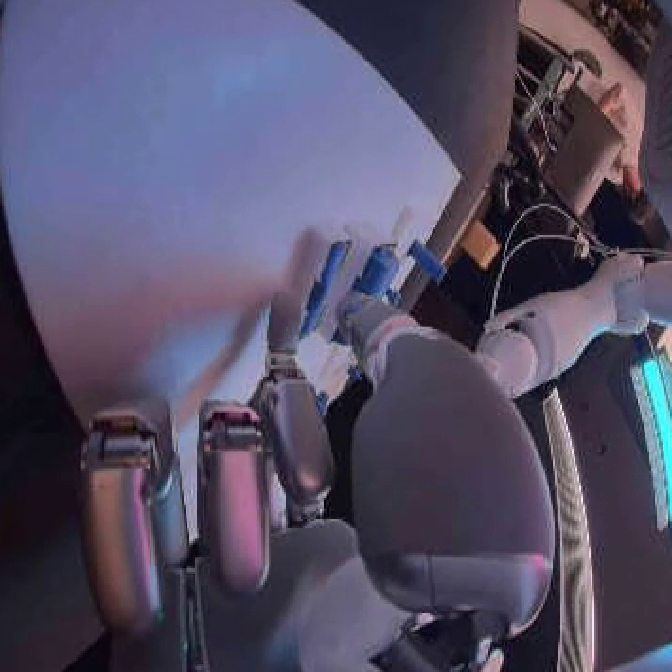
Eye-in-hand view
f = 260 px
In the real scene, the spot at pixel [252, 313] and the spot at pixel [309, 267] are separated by 37 millimeters, point to point.
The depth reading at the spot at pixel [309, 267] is 138 millimeters.
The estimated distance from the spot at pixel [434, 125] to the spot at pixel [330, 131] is 113 millimeters.
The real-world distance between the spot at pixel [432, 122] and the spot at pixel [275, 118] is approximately 136 millimeters.
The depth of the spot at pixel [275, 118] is 72 millimeters.
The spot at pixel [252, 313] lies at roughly 120 millimeters from the camera.
